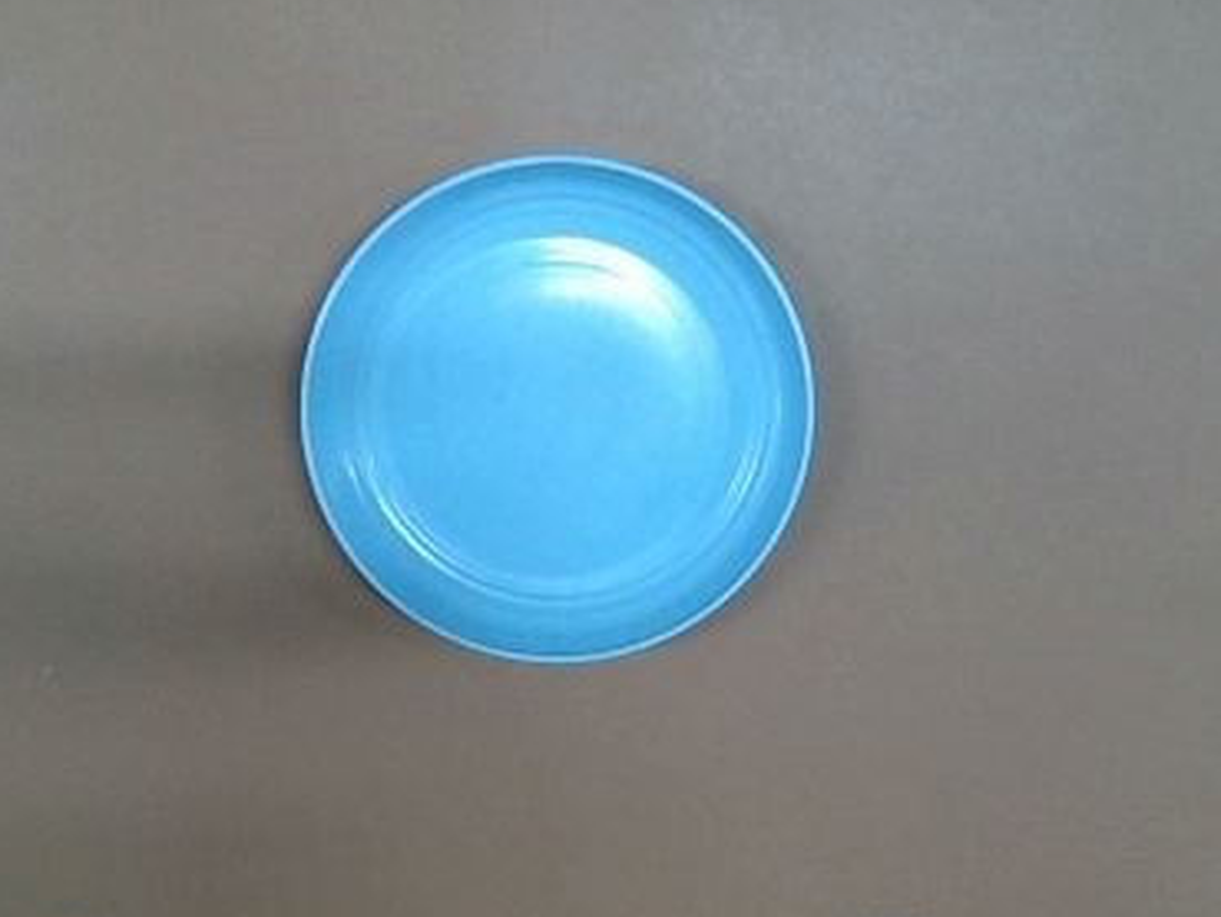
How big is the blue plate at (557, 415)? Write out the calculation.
Real size ≈ 19.9 cm
Edges: (299, 410), (815, 410)
Apparent size = 815 − 299 = 516 px
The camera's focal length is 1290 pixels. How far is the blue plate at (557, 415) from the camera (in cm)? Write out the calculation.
Depth = focal length × real size ÷ apparent size = 1290 × 19.9 ÷ 516 = 49.7 cm
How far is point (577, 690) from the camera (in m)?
0.54
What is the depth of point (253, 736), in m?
0.55
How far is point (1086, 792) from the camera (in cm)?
54.9
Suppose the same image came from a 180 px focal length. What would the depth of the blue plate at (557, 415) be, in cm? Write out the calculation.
Depth = focal length × real size ÷ apparent size = 180 × 19.9 ÷ 516 = 6.9 cm
